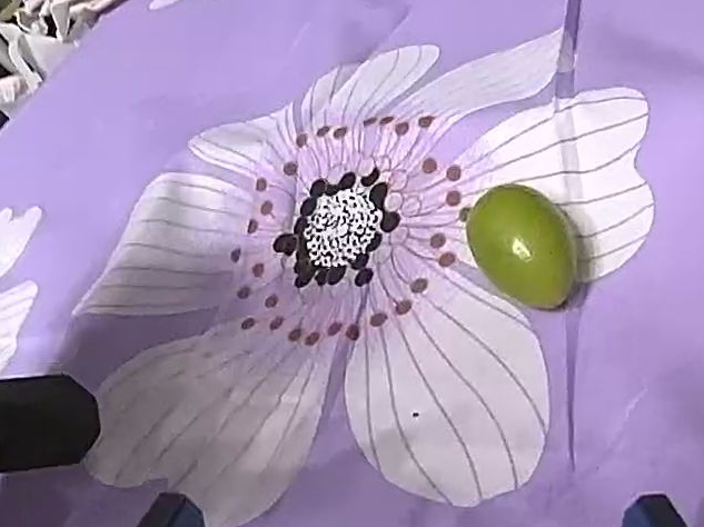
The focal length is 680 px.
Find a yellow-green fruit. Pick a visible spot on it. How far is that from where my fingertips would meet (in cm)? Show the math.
Where the fingertips would meet: pixel (425, 516), depth ≈ 12.9 cm
Yellow-green fruit: pixel (525, 246), depth ≈ 21.2 cm
Ahead = object depth - fingertip depth = 21.2 - 12.9 = 8.3 cm
Right of the fingertips ≈ 3.2 cm
Down from the fingertips ≈ -6.2 cm
Distance = √(ahead² + right² + down²) = √(8.3² + 3.2² + (-6.2)²) = 10.8 cm
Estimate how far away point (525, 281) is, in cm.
21.3
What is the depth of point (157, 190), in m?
0.290
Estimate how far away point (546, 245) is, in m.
0.210
